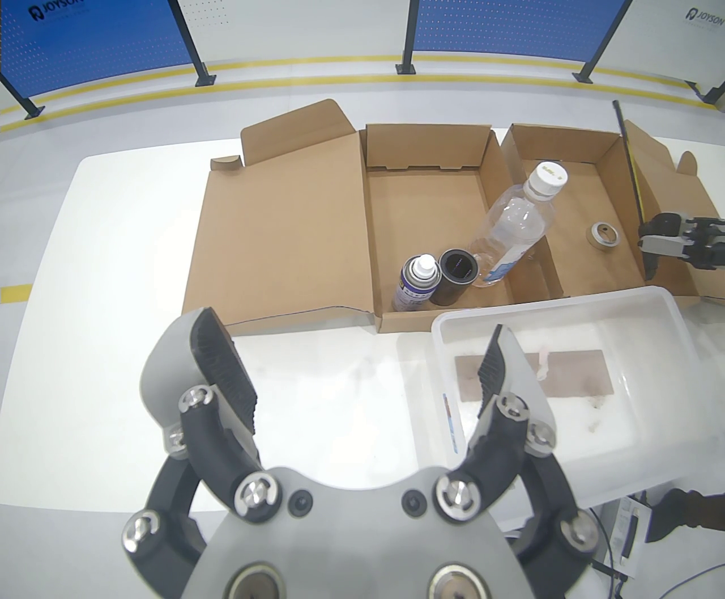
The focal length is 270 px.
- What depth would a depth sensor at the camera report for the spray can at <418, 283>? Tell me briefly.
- Roughly 29.4 cm.
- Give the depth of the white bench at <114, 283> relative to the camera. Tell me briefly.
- 39.7 cm or so.
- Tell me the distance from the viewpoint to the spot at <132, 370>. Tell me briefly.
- It's 35.3 cm away.
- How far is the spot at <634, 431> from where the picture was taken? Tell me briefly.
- 32.8 cm, roughly.
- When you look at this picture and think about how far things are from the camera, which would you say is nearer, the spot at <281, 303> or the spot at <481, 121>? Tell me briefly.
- Looks like the spot at <281, 303>.
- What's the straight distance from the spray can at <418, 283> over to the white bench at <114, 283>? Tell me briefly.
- Somewhere around 45.2 cm.
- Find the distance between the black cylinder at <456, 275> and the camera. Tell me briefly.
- Roughly 34.4 cm from the viewpoint.
